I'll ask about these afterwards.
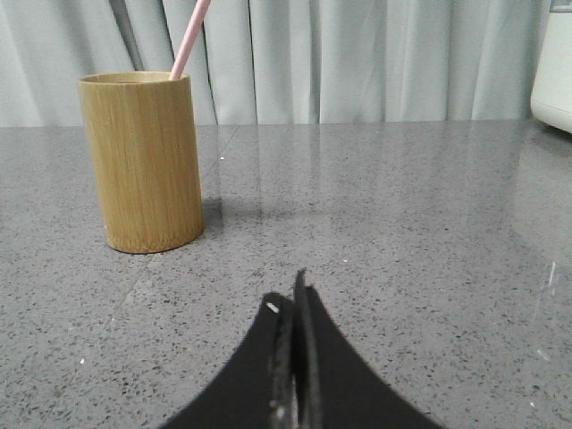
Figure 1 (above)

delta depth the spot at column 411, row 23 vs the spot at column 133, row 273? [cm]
36 cm
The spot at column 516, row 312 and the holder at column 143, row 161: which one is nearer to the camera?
the spot at column 516, row 312
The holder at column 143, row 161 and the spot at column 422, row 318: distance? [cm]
22 cm
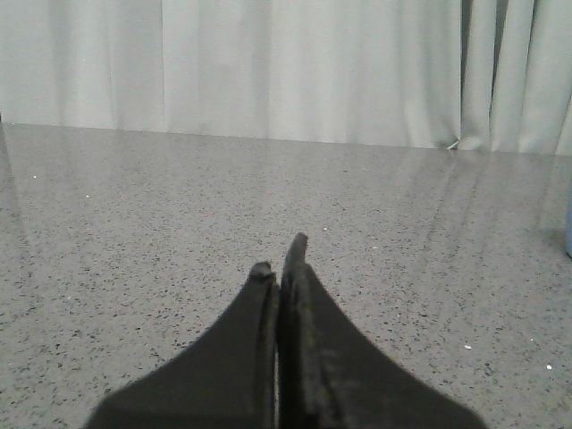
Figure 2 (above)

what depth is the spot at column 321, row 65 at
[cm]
74 cm
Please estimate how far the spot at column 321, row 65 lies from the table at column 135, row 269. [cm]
53 cm
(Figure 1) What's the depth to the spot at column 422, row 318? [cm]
26 cm
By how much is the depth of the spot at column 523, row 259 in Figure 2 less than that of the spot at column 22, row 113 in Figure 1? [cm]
40 cm
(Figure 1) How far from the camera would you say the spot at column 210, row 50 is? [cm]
73 cm
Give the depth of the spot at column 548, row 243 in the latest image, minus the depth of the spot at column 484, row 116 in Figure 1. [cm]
-32 cm
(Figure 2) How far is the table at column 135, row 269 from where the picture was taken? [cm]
33 cm
